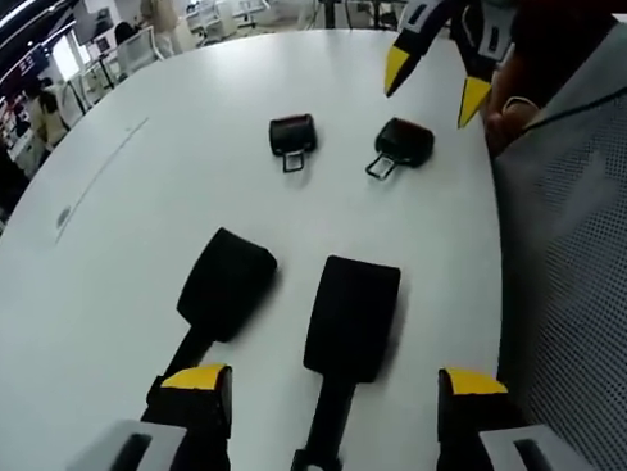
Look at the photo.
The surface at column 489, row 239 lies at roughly 19.4 centimeters from the camera.
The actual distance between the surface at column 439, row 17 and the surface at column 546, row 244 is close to 22.0 centimeters.
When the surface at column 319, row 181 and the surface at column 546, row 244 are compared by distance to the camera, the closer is the surface at column 546, row 244.
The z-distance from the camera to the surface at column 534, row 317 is 14.1 centimeters.
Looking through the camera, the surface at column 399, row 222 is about 21.4 centimeters away.
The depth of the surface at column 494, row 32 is 14.2 centimeters.
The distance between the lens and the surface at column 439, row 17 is 17.0 centimeters.
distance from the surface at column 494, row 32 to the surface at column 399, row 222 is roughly 19.3 centimeters
